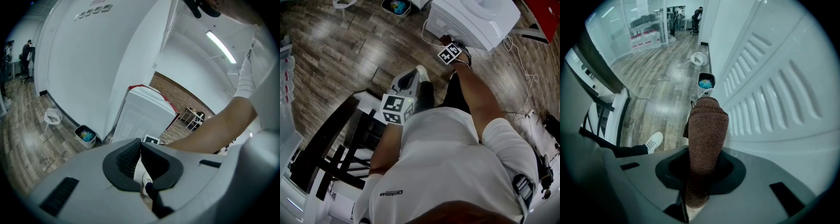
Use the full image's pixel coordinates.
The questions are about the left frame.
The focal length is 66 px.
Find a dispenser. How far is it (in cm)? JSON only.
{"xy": [146, 114], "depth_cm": 34.9}
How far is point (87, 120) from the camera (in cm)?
65.3
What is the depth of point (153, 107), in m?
0.328
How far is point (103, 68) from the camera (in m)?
0.406
